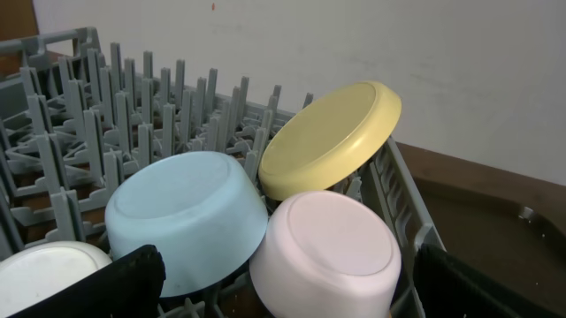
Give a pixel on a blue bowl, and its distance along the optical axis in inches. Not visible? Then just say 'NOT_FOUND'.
(185, 212), 6.9 inches
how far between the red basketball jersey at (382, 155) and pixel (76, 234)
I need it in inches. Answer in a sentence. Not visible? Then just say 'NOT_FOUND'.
NOT_FOUND
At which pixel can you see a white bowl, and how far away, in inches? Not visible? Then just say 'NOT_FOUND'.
(327, 252), 7.6 inches
